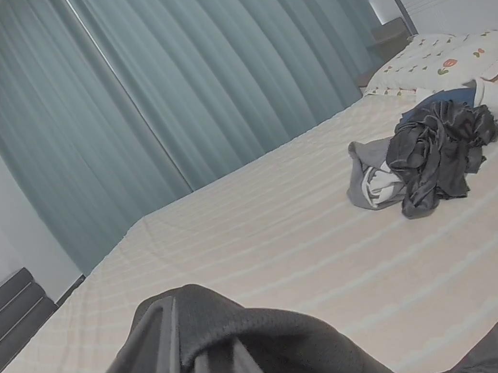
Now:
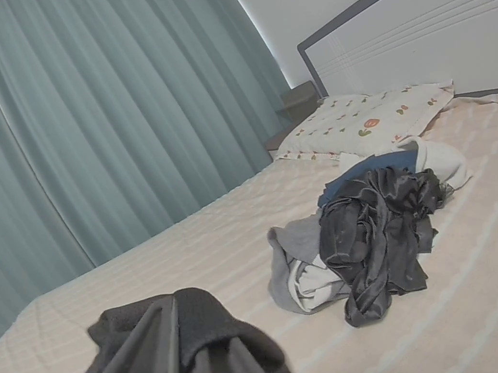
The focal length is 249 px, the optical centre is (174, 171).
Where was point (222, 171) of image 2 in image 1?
[311, 104]
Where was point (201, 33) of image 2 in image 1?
out of view
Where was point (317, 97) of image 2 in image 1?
[407, 35]
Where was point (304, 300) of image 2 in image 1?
[373, 198]
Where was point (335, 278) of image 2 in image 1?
[396, 179]
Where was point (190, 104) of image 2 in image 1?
[281, 40]
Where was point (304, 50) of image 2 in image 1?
out of view
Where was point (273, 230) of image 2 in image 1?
[352, 144]
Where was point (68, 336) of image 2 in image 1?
[178, 237]
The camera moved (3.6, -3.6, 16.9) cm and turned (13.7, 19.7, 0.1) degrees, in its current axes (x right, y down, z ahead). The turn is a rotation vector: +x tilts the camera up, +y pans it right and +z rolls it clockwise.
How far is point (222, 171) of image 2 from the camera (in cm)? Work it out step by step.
Same point in image 1: (311, 104)
Lens distortion: too large to triangulate
Depth ≈ 153.4 cm
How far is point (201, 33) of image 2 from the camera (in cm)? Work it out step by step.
Same point in image 1: out of view, so can't triangulate
Depth ≈ 145.6 cm
